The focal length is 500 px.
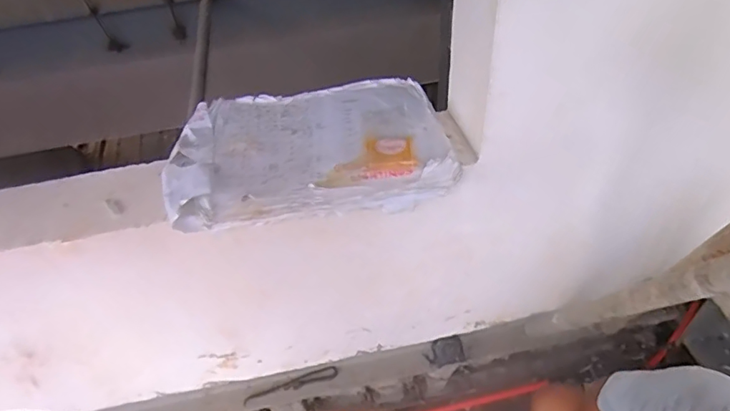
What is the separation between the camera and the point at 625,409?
1.013 metres

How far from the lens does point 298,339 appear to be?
1.154 metres

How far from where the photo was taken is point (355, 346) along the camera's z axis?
1205mm

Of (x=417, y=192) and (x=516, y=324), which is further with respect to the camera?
(x=516, y=324)

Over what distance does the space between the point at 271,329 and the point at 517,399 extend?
838mm

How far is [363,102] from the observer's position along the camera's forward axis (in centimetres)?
99.1

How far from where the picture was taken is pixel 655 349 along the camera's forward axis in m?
1.554

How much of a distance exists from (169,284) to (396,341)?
21.88 inches

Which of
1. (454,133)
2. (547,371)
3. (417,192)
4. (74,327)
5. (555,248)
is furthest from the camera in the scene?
(547,371)

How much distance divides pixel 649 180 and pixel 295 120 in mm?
735

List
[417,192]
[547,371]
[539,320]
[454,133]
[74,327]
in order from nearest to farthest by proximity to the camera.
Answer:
[417,192], [454,133], [74,327], [539,320], [547,371]

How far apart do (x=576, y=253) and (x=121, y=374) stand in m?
1.051

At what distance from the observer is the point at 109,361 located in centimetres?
108.3

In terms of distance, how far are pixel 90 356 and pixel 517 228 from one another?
3.106 feet

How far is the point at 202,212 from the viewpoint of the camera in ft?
2.554

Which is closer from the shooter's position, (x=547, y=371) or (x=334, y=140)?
(x=334, y=140)

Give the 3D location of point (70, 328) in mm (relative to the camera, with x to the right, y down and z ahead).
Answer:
(-588, 245, 1000)

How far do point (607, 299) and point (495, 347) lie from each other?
610 mm

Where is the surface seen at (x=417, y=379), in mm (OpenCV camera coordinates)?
(169, 558, 1610)

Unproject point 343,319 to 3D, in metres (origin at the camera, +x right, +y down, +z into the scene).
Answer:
(-0.050, 0.259, 1.138)

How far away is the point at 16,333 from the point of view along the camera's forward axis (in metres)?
0.985

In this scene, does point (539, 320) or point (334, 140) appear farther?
point (539, 320)

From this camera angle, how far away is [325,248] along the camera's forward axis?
94.6 cm
